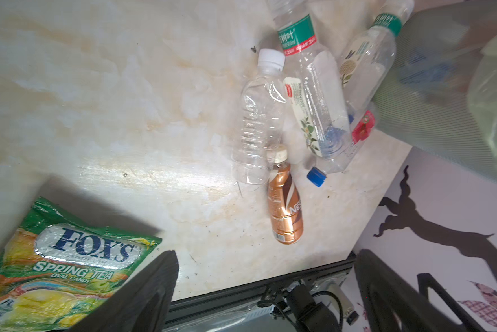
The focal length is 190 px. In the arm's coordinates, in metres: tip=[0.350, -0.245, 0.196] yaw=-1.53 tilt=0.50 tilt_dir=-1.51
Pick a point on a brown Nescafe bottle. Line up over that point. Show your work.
Brown Nescafe bottle: at (283, 195)
Spot straight below the gripper: (192, 136)
Error right in the picture ≈ 0.115 m
Error up in the picture ≈ -0.100 m
Picture right, in the arm's axes = (cos(yaw), sin(yaw)) = (cos(-1.53), sin(-1.53)) = (0.041, -0.999)
Picture up, in the arm's axes = (-sin(yaw), cos(yaw)) = (0.999, 0.041)
Move = error right · picture right + error up · picture up = 0.115 · (0.041, -0.999) + (-0.100) · (0.999, 0.041) = (-0.095, -0.119) m
Goal = tip + move = (0.350, -0.245) + (-0.095, -0.119) = (0.255, -0.364) m
Length of the move = √((-0.095)² + (-0.119)²) = 0.152 m
Lined up to begin with (within 0.02 m)? 0.152 ≥ 0.02, so no
